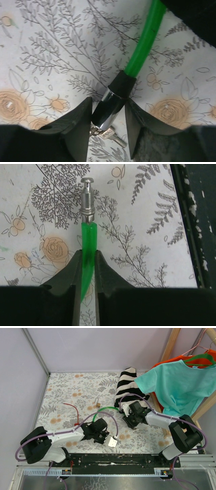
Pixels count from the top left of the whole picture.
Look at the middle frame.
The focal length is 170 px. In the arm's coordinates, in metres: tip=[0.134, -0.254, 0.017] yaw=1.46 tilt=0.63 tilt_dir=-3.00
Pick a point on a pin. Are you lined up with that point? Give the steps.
Pin: pixel (87, 198)
Spot straight below the gripper: (91, 249)
Offset right in the picture: about 0.000 m
Offset up in the picture: about 0.047 m
Picture right, in the arm's axes = (cos(yaw), sin(yaw)) = (cos(1.46), sin(1.46)) = (0.111, 0.994)
Picture up, in the arm's axes = (-sin(yaw), cos(yaw)) = (-0.994, 0.111)
Move = offset right * picture right + offset up * picture up = 0.000 * (0.111, 0.994) + 0.047 * (-0.994, 0.111) = (-0.047, 0.005) m
Target = tip + move = (0.134, -0.254) + (-0.047, 0.005) = (0.087, -0.249) m
Distance to move = sqrt((-0.047)^2 + 0.005^2) = 0.047 m
Lined up (within 0.02 m)? 0.047 >= 0.02, so no
